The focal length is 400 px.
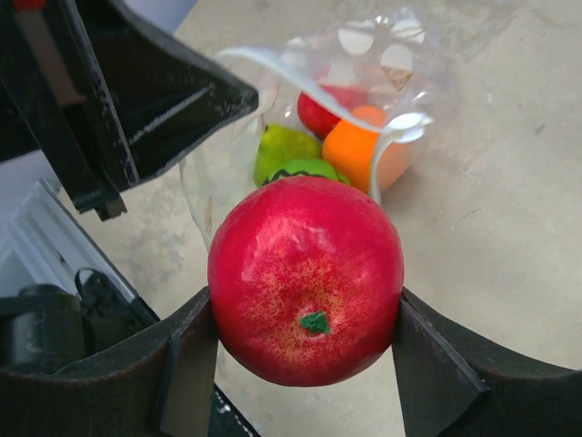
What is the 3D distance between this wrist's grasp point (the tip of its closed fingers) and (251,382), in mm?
271

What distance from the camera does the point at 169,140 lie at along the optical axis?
7.38 inches

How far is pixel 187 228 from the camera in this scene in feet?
1.518

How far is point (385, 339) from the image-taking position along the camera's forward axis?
12.2cm

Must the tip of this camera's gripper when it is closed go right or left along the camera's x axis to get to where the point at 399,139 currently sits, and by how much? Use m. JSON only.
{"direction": "right", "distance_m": 0.048}

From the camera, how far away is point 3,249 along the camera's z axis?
591mm

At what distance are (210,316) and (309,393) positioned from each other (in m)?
0.269

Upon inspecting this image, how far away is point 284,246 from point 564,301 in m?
0.284

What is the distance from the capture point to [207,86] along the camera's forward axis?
18.3cm

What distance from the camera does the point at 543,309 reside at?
296mm

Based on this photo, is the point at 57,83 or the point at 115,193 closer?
the point at 57,83

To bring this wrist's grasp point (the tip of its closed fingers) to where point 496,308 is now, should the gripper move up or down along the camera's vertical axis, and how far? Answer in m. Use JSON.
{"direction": "down", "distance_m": 0.045}

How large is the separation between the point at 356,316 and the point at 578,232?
28.0 centimetres

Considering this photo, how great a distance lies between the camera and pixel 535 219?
1.031ft

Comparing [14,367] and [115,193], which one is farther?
[14,367]

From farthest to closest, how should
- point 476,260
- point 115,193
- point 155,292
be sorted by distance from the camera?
point 155,292, point 476,260, point 115,193

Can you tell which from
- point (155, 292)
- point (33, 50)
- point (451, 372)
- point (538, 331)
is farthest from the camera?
point (155, 292)

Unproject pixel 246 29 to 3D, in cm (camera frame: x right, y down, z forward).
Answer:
(-5.6, -24.0, 50.7)

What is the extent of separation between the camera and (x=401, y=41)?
0.326 m

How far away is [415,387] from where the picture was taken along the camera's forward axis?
109mm

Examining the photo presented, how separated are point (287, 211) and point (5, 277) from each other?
2.022 ft

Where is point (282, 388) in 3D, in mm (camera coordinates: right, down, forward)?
(-8, 159, 367)

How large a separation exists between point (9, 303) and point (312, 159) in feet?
0.887

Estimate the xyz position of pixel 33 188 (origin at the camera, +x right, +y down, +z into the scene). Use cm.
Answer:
(-37.8, -4.3, 59.6)

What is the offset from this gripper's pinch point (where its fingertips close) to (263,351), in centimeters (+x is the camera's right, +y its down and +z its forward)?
(-1.4, 1.1, -3.1)

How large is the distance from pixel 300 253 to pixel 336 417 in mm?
284
